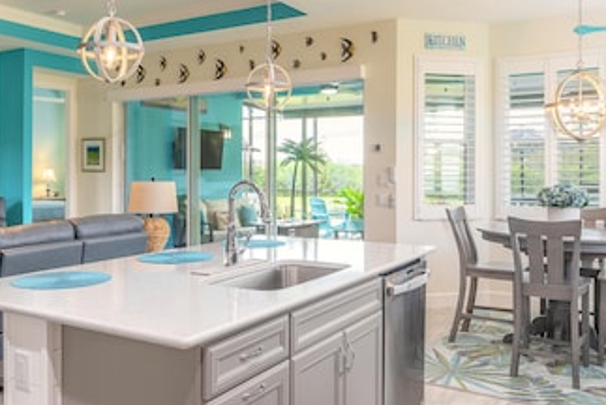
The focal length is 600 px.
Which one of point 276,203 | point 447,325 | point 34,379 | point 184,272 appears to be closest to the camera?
point 34,379

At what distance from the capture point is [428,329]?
535 centimetres

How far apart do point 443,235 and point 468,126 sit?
111 centimetres

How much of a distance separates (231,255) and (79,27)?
203 inches

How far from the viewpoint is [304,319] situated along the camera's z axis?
7.40ft

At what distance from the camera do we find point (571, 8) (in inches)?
219

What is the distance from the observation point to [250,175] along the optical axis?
721 centimetres

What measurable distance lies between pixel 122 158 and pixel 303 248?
5133 mm

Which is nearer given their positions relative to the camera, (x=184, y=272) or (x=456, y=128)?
(x=184, y=272)

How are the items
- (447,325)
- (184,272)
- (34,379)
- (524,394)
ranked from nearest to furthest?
1. (34,379)
2. (184,272)
3. (524,394)
4. (447,325)

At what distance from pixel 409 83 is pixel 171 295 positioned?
430 centimetres

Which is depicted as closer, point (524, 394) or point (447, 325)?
point (524, 394)

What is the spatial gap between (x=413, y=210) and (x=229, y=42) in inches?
111

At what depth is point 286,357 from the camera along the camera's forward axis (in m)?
2.14

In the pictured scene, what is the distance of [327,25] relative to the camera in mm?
6129

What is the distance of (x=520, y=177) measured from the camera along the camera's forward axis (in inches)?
240

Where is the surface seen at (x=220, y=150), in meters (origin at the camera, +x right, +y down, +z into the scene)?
(-1.05, -0.66, 7.54)

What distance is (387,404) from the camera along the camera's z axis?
3.02 metres

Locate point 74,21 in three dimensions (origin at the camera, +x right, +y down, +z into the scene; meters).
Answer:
(-2.64, -2.09, 6.66)

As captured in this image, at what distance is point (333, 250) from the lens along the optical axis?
3.31 m

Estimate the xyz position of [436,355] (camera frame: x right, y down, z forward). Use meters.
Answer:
(0.98, 1.12, 4.62)

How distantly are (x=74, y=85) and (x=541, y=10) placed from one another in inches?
230

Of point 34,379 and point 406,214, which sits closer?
point 34,379
